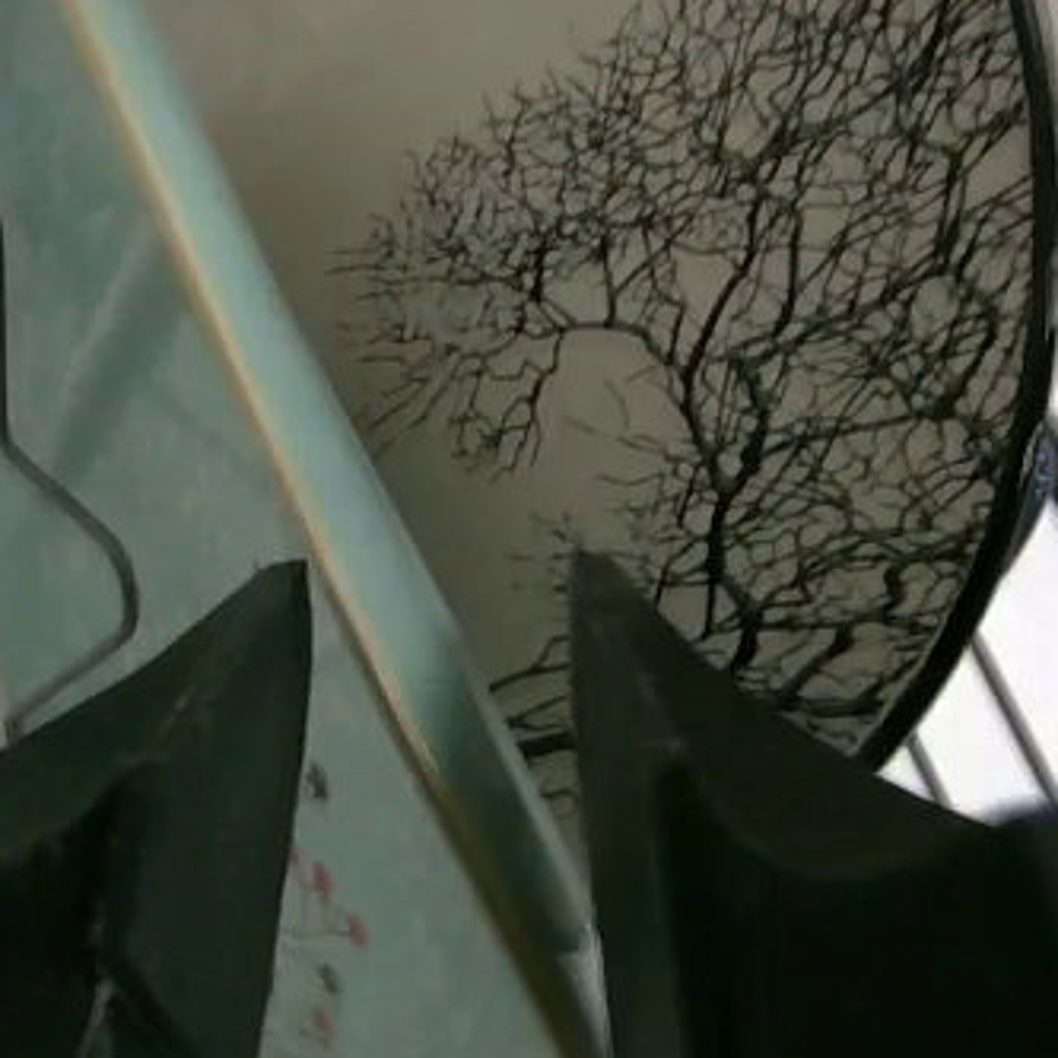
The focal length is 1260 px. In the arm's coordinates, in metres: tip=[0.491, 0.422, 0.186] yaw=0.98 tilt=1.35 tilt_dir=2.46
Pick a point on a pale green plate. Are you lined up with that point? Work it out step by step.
Pale green plate: pixel (65, 290)
Where the gripper would land if lowered vertically: (438, 587)
Error right in the image ≈ -0.047 m
Error up in the image ≈ 0.048 m
Image right, in the arm's axes = (cos(yaw), sin(yaw)) = (cos(0.98), sin(0.98)) = (0.557, 0.830)
Image up, in the arm's axes = (-sin(yaw), cos(yaw)) = (-0.830, 0.557)
Move = error right * image right + error up * image up = -0.047 * (0.557, 0.830) + 0.048 * (-0.830, 0.557) = (-0.066, -0.012) m
Goal = tip + move = (0.491, 0.422) + (-0.066, -0.012) = (0.425, 0.410) m
Distance to move = sqrt((-0.066)^2 + (-0.012)^2) = 0.067 m
Lined up (within 0.02 m)? 0.067 >= 0.02, so no
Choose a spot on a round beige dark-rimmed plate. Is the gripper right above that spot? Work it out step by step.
Round beige dark-rimmed plate: pixel (573, 68)
Where the gripper would land if lowered vertically: (438, 587)
Error right in the image ≈ 0.015 m
Error up in the image ≈ 0.075 m
Image right, in the arm's axes = (cos(yaw), sin(yaw)) = (cos(0.98), sin(0.98)) = (0.557, 0.830)
Image up, in the arm's axes = (-sin(yaw), cos(yaw)) = (-0.830, 0.557)
Move = error right * image right + error up * image up = 0.015 * (0.557, 0.830) + 0.075 * (-0.830, 0.557) = (-0.054, 0.054) m
Goal = tip + move = (0.491, 0.422) + (-0.054, 0.054) = (0.437, 0.476) m
Distance to move = sqrt((-0.054)^2 + 0.054^2) = 0.076 m
Lined up (within 0.02 m)? 0.076 >= 0.02, so no
